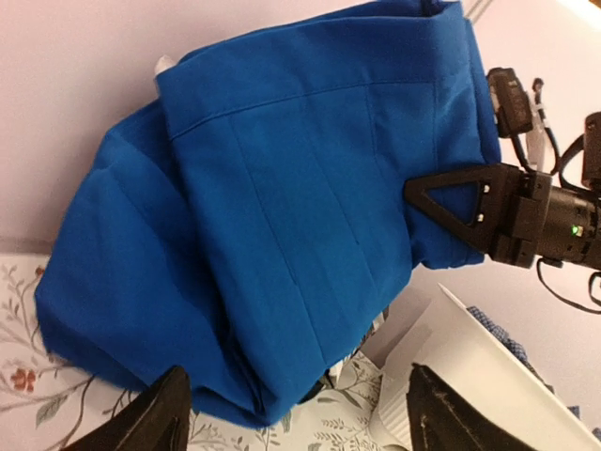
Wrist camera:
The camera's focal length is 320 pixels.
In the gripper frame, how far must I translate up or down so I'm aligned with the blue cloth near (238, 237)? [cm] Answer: Up 0.6 cm.
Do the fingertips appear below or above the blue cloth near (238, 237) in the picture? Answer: Below.
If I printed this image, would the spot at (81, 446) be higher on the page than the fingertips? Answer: No.
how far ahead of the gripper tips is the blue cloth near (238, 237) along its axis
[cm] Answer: 8.7 cm.
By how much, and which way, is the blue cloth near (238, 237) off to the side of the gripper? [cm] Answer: Left 3.2 cm.
